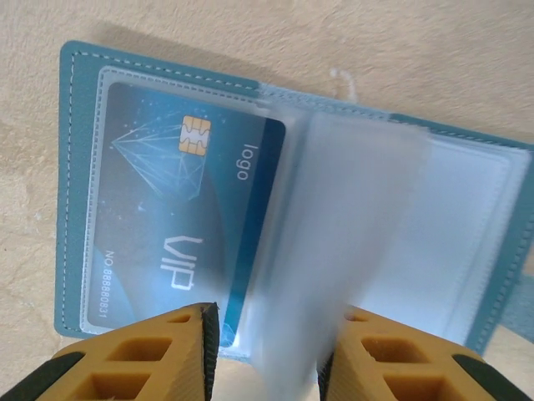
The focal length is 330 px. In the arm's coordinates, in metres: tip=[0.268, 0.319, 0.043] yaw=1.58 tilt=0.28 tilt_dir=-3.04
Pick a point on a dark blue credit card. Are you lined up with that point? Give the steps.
Dark blue credit card: pixel (182, 179)
Spot straight below the gripper: (269, 290)
Error right in the picture ≈ -0.029 m
Error up in the picture ≈ 0.037 m
Picture right, in the arm's axes = (cos(yaw), sin(yaw)) = (cos(1.58), sin(1.58)) = (-0.009, 1.000)
Picture up, in the arm's axes = (-sin(yaw), cos(yaw)) = (-1.000, -0.009)
Move = error right × picture right + error up × picture up = -0.029 × (-0.009, 1.000) + 0.037 × (-1.000, -0.009) = (-0.037, -0.029) m
New position = tip + move = (0.268, 0.319) + (-0.037, -0.029) = (0.231, 0.290) m
Length of the move = √((-0.037)² + (-0.029)²) = 0.047 m
Lined up (within 0.02 m)? 0.047 ≥ 0.02, so no
